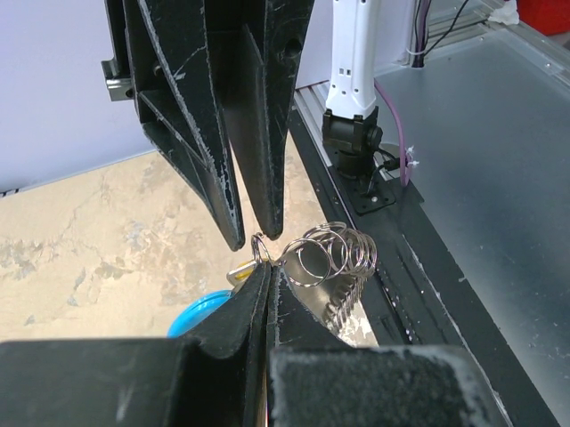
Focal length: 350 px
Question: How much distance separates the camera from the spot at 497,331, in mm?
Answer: ~443 mm

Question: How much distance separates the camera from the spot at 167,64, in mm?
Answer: ~114 mm

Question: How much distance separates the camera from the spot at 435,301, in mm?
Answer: ~480 mm

